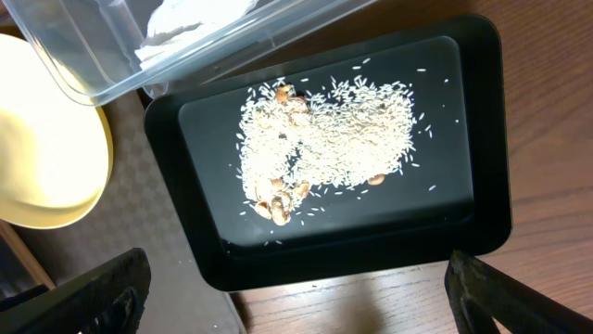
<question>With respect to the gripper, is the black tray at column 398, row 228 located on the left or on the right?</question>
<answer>From the hand's current position, the black tray at column 398, row 228 is to the right.</answer>
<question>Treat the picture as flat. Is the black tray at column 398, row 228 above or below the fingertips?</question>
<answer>The black tray at column 398, row 228 appears above the fingertips in the picture.</answer>
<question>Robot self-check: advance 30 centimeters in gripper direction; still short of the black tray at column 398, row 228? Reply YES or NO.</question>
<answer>NO</answer>
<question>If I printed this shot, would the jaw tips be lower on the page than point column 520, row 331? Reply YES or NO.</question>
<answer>NO.</answer>
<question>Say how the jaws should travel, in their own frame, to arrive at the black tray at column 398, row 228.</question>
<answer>In the end effector's own frame, reaching the black tray at column 398, row 228 takes a move of 10.1 centimeters right, 10.5 centimeters down and 16.8 centimeters forward.</answer>
